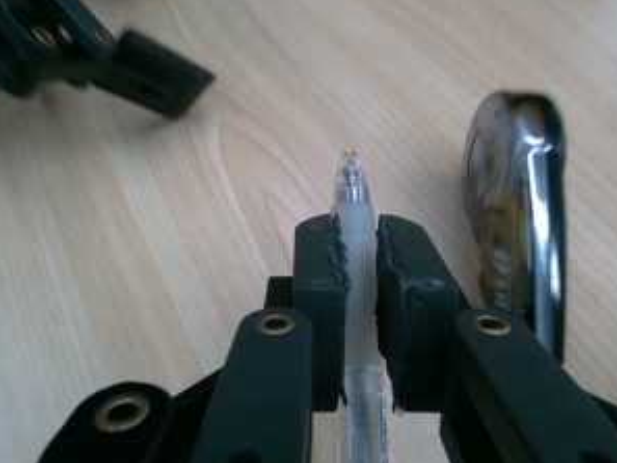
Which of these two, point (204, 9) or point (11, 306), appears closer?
point (11, 306)

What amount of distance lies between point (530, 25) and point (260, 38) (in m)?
0.140

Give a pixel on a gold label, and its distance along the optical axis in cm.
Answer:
(514, 204), 12.8 cm

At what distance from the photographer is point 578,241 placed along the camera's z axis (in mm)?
165

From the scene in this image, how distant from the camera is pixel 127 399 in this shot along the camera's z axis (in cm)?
6.0

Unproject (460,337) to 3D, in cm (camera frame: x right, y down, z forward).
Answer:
(2.4, 1.7, 7.1)

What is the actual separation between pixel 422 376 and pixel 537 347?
0.068 feet

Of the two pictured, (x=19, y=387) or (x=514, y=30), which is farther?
(x=514, y=30)

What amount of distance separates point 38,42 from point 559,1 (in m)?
0.254

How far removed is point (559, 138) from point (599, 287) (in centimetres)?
6.3

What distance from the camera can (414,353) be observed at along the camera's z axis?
3.10 inches

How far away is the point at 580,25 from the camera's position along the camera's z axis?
0.232 m

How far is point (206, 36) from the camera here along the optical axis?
0.216 m

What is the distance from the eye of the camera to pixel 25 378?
0.135 meters

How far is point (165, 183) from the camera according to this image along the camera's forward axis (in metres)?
0.172

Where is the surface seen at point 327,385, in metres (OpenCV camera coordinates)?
(0.003, 0.028, 0.082)

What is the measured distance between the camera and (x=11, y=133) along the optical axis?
182 millimetres

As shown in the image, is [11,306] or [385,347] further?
[11,306]
